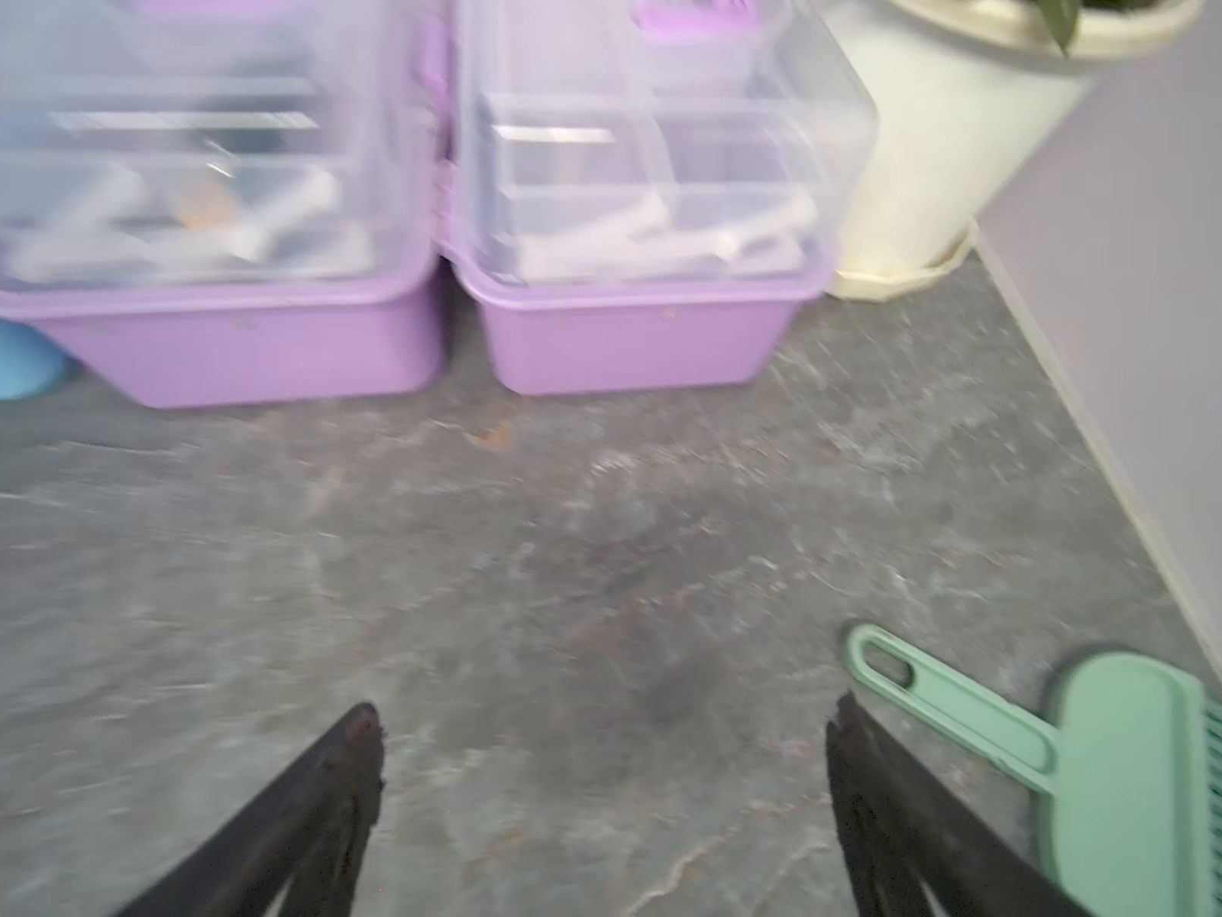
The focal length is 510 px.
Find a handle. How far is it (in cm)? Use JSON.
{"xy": [945, 698], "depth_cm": 20.9}
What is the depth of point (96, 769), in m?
0.18
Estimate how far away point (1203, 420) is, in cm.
24.8
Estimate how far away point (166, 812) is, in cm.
17.3
